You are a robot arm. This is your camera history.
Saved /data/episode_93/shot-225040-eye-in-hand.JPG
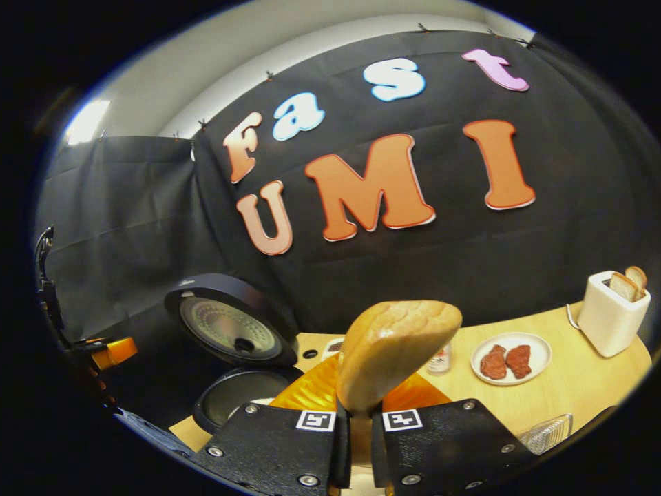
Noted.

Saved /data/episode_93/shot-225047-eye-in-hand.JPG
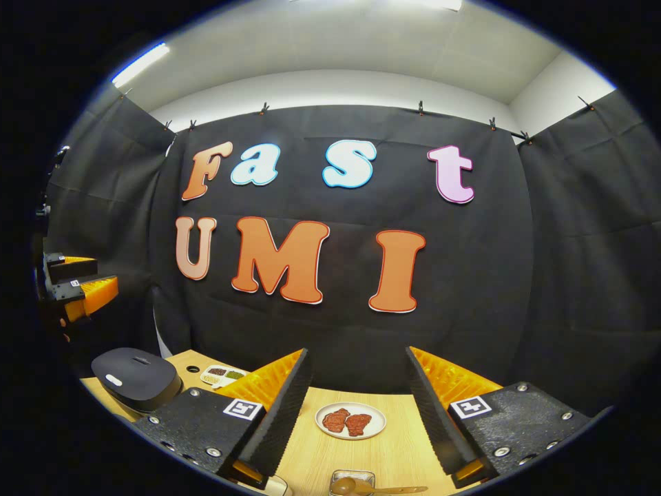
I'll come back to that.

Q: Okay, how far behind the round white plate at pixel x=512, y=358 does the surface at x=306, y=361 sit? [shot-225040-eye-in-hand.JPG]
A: ~319 millimetres.
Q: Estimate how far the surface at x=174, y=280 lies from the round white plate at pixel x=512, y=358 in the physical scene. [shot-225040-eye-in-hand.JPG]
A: ~1244 millimetres.
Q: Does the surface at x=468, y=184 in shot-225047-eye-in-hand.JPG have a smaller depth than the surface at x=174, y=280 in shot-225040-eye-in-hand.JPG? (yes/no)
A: Yes.
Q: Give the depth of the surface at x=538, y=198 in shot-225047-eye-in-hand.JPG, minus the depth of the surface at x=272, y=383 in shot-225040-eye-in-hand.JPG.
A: 230 millimetres.
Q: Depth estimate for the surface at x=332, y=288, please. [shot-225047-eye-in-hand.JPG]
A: ~714 millimetres.
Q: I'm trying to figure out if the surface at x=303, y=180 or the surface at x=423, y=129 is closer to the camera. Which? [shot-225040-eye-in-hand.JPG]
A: The surface at x=423, y=129.
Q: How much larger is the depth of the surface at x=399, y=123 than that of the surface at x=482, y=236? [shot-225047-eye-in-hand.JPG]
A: ~115 millimetres.
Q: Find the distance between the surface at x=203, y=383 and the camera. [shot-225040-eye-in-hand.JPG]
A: ~873 millimetres.
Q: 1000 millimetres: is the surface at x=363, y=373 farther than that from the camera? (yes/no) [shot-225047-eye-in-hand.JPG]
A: No.
